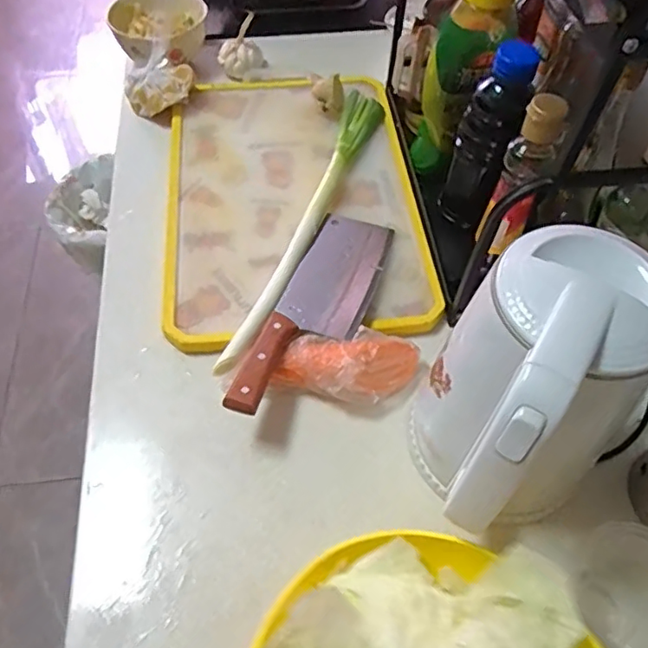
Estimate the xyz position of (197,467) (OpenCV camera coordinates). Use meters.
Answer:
(-0.117, 0.133, 0.533)

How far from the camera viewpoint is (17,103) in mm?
2261

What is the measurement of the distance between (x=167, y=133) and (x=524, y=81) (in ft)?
1.510

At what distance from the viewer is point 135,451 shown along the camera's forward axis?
541 millimetres

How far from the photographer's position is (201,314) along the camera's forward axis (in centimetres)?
60.9

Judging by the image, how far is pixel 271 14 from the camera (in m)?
0.958

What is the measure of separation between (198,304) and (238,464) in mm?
181

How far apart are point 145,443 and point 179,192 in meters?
0.316

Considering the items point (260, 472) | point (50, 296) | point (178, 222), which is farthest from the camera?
point (50, 296)

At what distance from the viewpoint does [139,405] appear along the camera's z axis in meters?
0.570

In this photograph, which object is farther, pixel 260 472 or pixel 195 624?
pixel 260 472

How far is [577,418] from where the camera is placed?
0.402 m

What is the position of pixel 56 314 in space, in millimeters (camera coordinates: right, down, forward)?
(-744, -28, 1596)

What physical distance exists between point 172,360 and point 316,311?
0.159 metres

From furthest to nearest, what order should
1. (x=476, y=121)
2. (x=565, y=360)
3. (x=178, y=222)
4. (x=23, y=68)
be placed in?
(x=23, y=68) > (x=178, y=222) > (x=476, y=121) > (x=565, y=360)

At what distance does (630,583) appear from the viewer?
18.54 inches

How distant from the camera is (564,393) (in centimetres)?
31.2

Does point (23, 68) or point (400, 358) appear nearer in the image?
point (400, 358)

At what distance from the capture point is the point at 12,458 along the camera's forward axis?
4.633ft

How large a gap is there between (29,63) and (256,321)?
2.307m

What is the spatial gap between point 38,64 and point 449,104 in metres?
2.265

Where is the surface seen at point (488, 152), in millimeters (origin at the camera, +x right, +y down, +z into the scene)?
(173, -181, 603)

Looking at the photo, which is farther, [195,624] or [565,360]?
[195,624]
